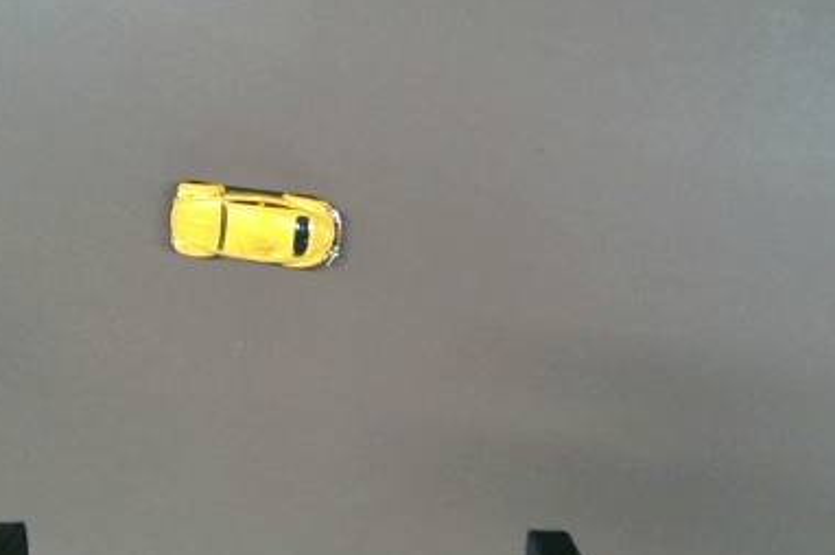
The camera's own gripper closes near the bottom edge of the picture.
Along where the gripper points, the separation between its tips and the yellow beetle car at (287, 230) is 367 mm.
